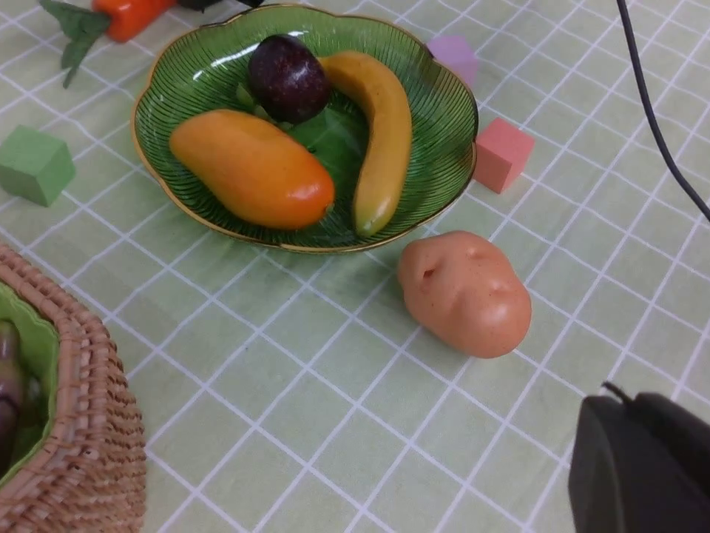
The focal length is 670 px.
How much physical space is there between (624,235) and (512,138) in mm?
113

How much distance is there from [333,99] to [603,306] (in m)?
0.26

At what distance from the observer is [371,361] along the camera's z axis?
0.42 m

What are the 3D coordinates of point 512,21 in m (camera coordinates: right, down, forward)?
(0.155, -0.242, 0.664)

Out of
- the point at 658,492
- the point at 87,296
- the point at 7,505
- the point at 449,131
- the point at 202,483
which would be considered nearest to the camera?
the point at 658,492

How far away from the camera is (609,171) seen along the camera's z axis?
55.1cm

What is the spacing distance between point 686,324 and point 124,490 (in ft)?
1.24

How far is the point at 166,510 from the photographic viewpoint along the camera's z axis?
0.36 m

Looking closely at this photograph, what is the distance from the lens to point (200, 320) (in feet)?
1.41

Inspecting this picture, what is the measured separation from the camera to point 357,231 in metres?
0.45

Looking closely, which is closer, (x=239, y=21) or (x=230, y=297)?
(x=230, y=297)

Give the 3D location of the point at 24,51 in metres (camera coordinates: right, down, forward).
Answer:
(-0.279, -0.181, 0.572)

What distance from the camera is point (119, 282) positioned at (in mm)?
442

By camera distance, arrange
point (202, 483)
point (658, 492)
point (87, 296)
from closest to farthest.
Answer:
point (658, 492) < point (202, 483) < point (87, 296)

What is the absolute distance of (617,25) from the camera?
67.3 centimetres

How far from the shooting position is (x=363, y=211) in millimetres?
450

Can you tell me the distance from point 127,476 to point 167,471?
68 millimetres

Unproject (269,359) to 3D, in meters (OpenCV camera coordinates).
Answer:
(-0.053, 0.058, 0.418)

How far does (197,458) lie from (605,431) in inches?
12.31

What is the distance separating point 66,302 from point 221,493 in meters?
0.14

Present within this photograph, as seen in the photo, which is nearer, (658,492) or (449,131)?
(658,492)

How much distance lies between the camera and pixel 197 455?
1.234ft

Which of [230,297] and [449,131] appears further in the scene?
[449,131]
